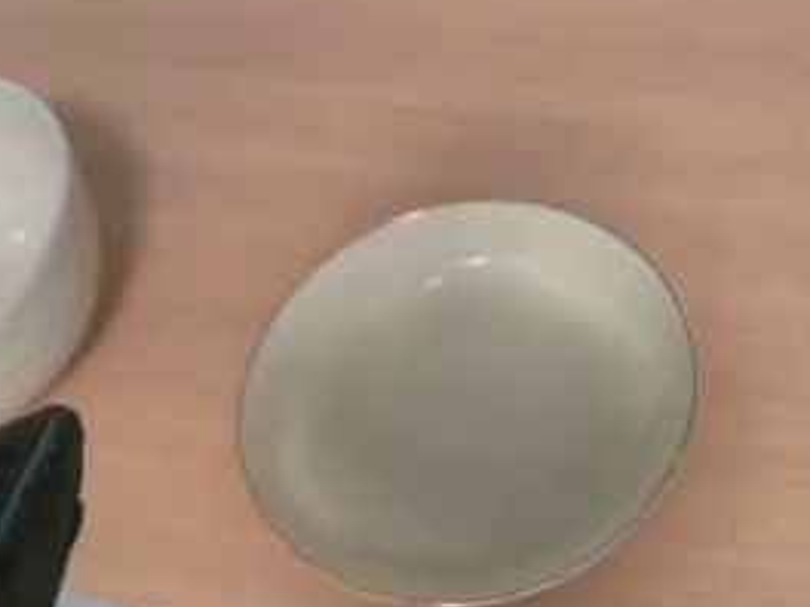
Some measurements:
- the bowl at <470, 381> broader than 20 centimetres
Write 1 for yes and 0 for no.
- 0
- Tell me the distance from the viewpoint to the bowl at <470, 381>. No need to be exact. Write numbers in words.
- Thirty-two centimetres.
